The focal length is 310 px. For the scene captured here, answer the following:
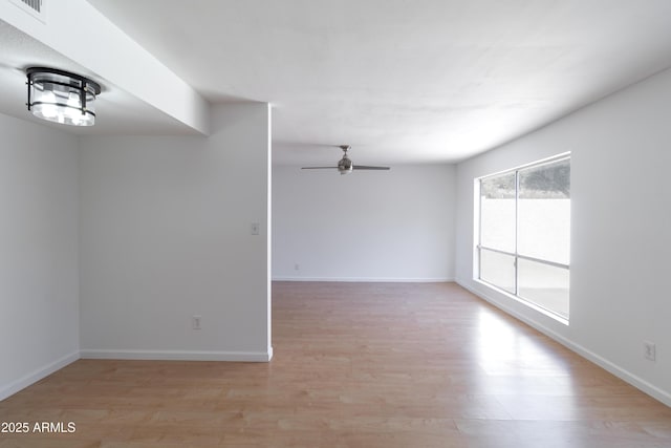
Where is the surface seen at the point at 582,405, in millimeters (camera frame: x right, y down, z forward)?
(1859, 1365, 2355)

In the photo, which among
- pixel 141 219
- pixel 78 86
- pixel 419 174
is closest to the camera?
pixel 78 86

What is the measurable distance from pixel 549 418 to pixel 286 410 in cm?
188

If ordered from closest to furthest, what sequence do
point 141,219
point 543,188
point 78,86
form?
point 78,86 → point 141,219 → point 543,188

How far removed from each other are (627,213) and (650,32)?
1506 mm

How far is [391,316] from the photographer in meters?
4.50

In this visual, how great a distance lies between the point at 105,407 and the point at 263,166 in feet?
7.50

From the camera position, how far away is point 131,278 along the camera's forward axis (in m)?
3.07

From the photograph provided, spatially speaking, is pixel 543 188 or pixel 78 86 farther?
pixel 543 188

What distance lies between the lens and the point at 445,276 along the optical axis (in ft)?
22.3

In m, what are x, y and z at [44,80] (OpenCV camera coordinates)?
(-1.54, -0.76, 1.66)

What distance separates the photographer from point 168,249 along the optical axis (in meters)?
3.07

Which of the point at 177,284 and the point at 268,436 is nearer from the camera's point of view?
the point at 268,436

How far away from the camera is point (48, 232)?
2770 millimetres

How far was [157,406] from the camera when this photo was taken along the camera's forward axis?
2.33 metres

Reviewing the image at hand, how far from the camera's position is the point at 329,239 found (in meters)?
6.81

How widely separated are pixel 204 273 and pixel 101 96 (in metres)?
1.70

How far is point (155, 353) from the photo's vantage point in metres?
3.08

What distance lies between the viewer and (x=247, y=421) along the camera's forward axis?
2.17 meters

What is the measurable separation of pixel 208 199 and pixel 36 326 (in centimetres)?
174

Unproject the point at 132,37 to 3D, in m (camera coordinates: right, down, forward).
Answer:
(-1.24, -1.14, 1.91)

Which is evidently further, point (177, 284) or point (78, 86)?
point (177, 284)

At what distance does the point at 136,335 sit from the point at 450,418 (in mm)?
2915
